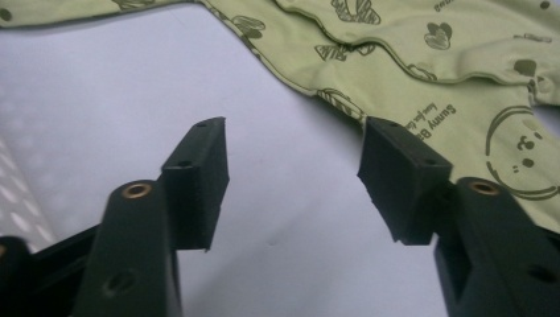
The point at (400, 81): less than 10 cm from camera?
No.
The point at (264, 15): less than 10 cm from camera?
No.
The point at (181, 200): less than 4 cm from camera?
No.
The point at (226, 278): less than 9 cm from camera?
No.
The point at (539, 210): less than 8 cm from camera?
No.
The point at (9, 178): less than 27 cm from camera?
Yes.
